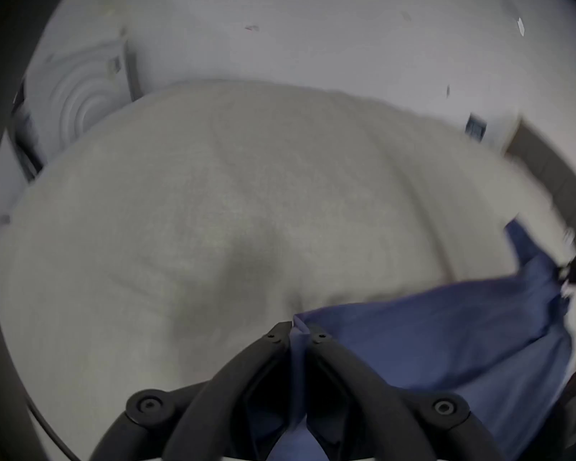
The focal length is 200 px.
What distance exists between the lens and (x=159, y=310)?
0.136 meters

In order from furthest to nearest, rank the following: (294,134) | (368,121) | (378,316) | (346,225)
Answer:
(368,121), (294,134), (346,225), (378,316)

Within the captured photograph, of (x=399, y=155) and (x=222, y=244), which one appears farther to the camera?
(x=399, y=155)

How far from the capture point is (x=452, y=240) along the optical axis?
218 millimetres

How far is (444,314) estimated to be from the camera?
0.161 m

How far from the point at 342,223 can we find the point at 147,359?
0.220 meters

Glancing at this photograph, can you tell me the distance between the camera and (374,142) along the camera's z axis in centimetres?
36.1

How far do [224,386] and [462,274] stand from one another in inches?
10.73

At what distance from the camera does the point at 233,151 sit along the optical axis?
0.280m

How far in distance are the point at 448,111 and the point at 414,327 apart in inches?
47.90

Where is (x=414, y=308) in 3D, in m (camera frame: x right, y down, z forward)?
(0.121, 0.076, 0.163)

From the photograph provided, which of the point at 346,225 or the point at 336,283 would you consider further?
the point at 346,225

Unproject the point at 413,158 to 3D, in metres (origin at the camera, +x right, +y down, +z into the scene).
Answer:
(0.254, -0.151, 0.349)

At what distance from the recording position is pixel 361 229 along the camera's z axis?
210 mm

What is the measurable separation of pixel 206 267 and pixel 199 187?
108 millimetres

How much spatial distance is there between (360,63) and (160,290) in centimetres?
105.1

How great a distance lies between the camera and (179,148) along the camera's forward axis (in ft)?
0.923

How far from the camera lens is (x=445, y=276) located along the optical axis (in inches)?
7.20

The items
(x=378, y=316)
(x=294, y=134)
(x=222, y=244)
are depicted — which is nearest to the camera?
(x=378, y=316)

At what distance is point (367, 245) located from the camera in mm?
198

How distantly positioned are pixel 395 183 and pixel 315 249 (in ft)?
0.603

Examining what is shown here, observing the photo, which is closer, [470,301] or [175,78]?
[470,301]

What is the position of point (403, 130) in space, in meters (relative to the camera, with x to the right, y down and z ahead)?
(0.324, -0.290, 0.473)
